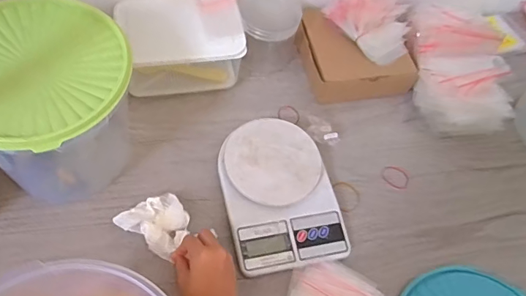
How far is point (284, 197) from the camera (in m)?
0.58
